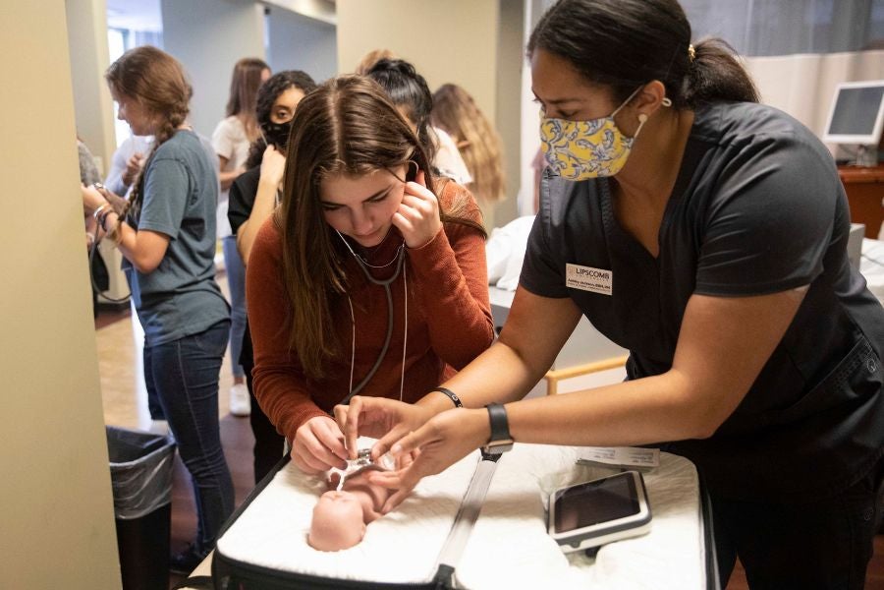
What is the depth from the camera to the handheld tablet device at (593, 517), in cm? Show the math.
Edge pixels: (547, 527), (649, 501)
Real size across the view: about 13.0 cm
Apparent size = sqrt((649 - 547)^2 + (527 - 501)^2) = 105 px
Focal length: about 740 px
Depth = focal length * real size / apparent size = 740 * 13.0 / 105 = 91.6 cm
